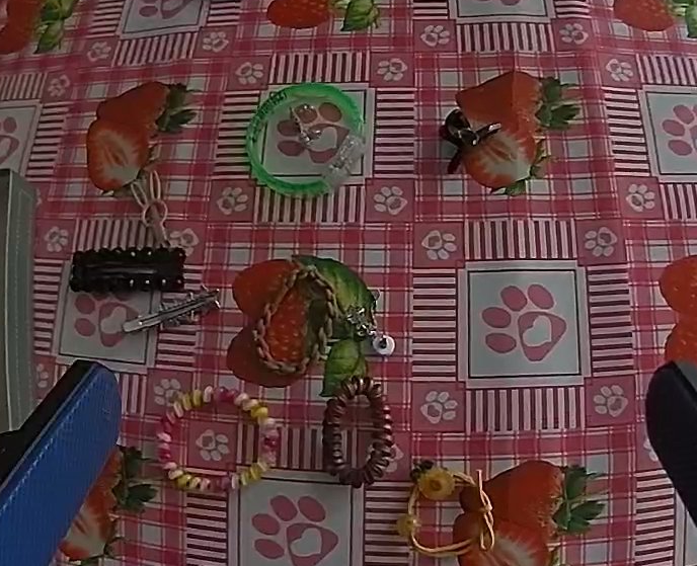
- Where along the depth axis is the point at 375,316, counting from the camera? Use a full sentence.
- The point at 375,316 lies at roughly 0.359 metres from the camera.
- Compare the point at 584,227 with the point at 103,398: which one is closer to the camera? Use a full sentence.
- Of the point at 584,227 and the point at 103,398, nearest the camera position is the point at 103,398.
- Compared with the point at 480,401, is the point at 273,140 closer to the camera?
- No
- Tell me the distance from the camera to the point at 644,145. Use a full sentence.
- The distance between the lens and the point at 644,145 is 0.362 metres.
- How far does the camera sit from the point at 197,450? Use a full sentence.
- The point at 197,450 lies at roughly 0.352 metres from the camera.
